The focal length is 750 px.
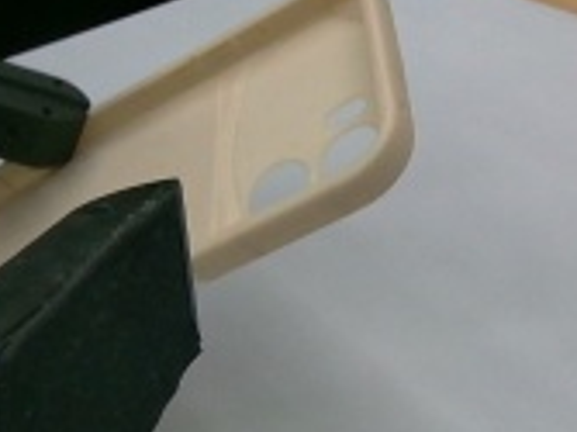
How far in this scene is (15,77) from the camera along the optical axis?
0.831 ft

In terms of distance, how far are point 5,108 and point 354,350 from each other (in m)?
0.14

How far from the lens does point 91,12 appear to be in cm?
128.2

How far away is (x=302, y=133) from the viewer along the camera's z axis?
0.20 meters

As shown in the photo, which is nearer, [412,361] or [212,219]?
[212,219]

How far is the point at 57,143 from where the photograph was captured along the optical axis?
254 millimetres

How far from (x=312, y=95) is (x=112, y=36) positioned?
366 mm

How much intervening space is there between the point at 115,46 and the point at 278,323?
0.950ft

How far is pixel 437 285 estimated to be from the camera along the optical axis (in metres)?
0.30

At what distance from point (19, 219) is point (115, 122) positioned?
0.147 feet

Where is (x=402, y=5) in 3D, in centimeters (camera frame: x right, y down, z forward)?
(8.0, -14.9, 52.0)

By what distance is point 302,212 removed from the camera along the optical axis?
17.3cm

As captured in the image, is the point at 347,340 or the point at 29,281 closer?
the point at 29,281

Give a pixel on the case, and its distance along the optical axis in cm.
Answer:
(250, 136), 21.5 cm

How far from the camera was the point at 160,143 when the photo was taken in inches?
9.45

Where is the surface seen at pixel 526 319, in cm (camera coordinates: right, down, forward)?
(9.2, 4.1, 28.1)

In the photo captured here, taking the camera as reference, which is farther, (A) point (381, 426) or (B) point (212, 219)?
(A) point (381, 426)

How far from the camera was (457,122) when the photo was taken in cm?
39.4
